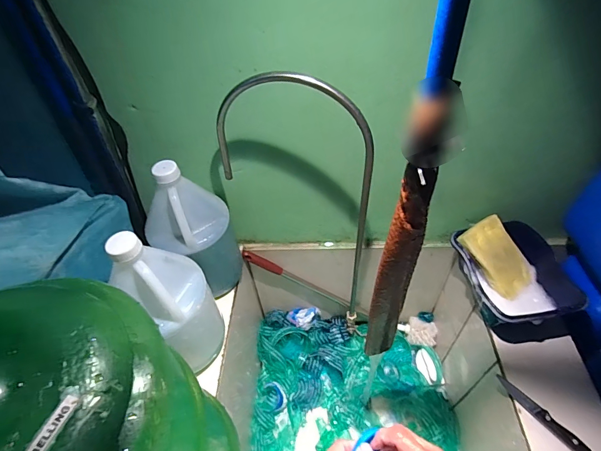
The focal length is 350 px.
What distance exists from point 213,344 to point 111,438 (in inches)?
15.60

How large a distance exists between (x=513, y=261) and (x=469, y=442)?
1.473 feet

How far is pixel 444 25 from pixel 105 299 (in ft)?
1.135

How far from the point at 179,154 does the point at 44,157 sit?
0.740 ft

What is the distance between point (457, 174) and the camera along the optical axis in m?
0.702

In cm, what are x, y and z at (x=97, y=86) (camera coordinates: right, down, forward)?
(-31.2, -21.3, 54.5)

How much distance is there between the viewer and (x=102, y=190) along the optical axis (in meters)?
0.681

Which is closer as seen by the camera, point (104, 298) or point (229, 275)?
point (104, 298)

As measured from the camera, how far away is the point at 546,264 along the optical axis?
2.124 feet

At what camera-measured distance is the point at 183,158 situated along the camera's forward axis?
0.639 meters

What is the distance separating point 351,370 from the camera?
0.935 m

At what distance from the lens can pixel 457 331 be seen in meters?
0.845

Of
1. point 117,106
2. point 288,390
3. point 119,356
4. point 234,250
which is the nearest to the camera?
point 119,356

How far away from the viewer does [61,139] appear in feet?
2.024

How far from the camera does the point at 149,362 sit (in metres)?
0.275

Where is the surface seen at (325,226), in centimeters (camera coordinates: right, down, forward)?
(5.3, 0.3, 76.6)

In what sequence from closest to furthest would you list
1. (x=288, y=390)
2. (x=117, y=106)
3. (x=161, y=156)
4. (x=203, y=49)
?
(x=203, y=49)
(x=117, y=106)
(x=161, y=156)
(x=288, y=390)

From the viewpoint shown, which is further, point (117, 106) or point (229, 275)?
point (229, 275)

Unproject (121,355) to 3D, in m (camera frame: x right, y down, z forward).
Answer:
(-0.133, 0.096, 0.263)

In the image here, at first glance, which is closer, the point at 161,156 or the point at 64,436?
the point at 64,436

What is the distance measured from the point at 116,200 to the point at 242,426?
63.5 cm

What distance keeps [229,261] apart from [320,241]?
0.209 m

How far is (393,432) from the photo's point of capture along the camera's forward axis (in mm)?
386
